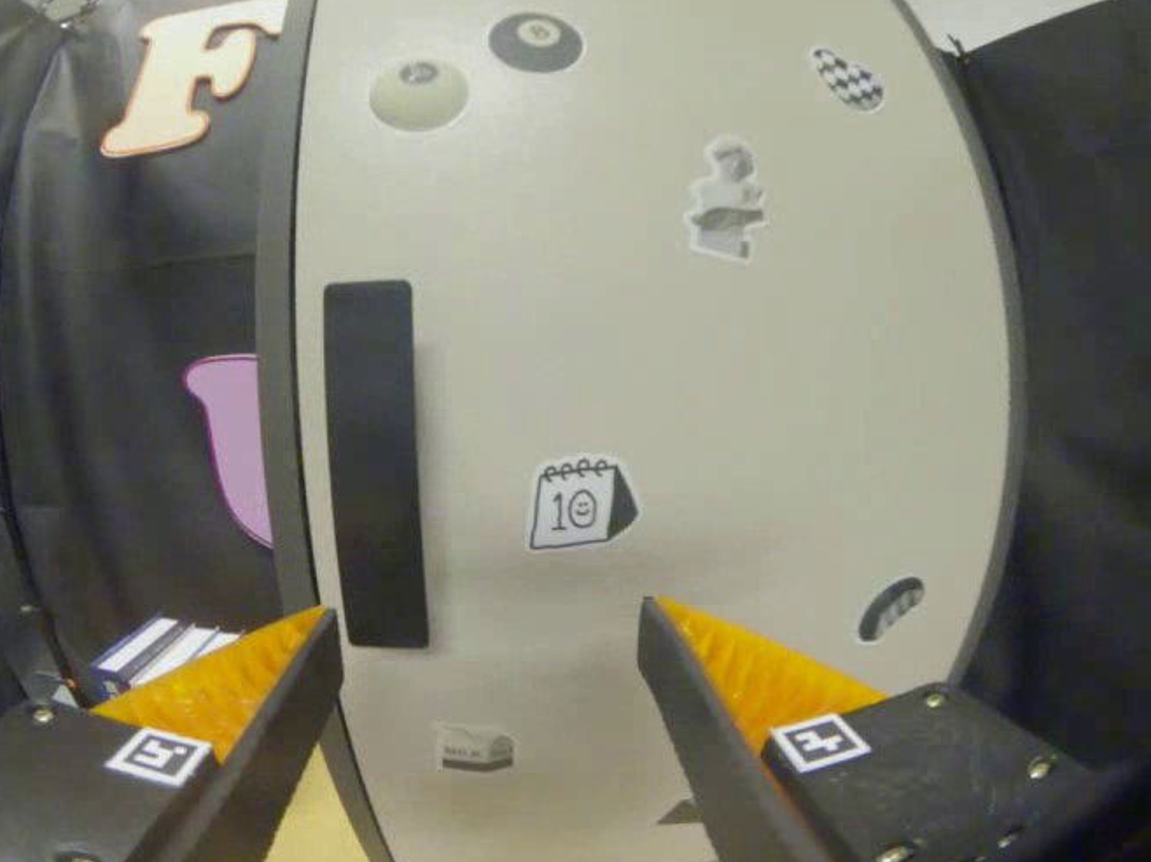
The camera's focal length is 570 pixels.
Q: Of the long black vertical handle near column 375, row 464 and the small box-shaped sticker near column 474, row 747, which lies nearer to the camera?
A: long black vertical handle
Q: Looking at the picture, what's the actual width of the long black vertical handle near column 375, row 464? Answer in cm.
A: 3.2
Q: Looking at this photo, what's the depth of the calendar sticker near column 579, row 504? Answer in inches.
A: 8.6
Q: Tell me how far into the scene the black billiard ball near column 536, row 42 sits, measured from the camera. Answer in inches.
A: 8.3
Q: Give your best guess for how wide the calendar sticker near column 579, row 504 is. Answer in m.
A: 0.041
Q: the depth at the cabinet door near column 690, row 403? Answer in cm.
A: 21.5
